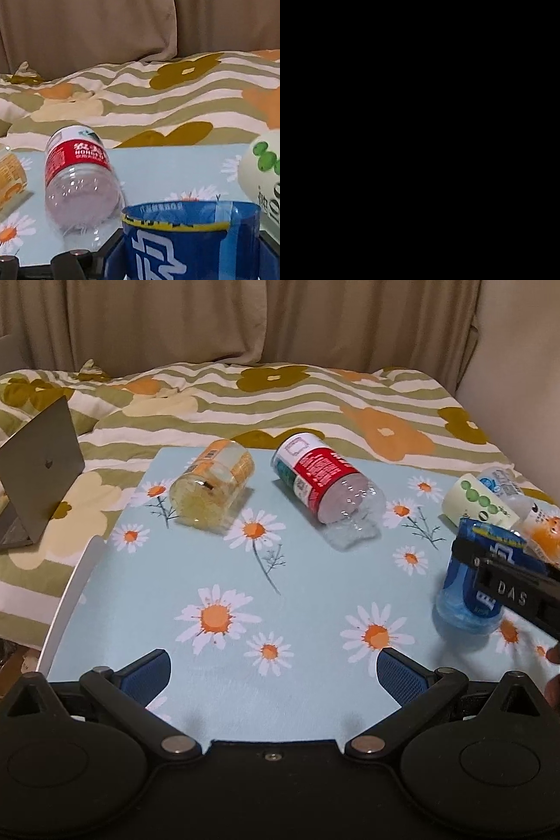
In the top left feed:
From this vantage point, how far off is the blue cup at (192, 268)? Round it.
0.1 m
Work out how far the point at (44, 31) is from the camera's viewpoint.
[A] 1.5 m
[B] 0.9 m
A
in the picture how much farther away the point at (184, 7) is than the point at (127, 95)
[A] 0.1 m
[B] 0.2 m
B
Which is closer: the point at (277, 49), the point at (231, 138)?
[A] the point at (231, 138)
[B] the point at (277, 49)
A
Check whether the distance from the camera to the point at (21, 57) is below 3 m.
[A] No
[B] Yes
B
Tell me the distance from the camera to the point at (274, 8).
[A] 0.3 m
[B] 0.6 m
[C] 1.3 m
C
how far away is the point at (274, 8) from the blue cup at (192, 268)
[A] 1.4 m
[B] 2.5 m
A
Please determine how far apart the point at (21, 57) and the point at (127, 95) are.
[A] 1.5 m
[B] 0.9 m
B
